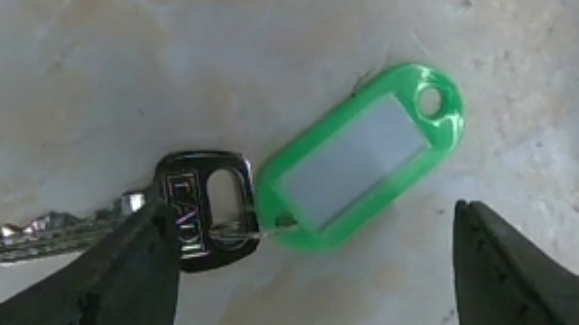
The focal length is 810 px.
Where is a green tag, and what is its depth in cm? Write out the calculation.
Position in the image: (391, 133)
Endpoints: (268, 231), (453, 82)
Size in pixels = sqrt((453 - 268)^2 + (231 - 82)^2) = 238 px
Physical size: about 4.9 cm
Depth = focal length * physical size / size in pixels = 810 * 4.9 / 238 = 16.7 cm
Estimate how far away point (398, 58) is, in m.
0.17
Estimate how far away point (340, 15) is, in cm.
16.4
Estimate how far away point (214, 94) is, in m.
0.16
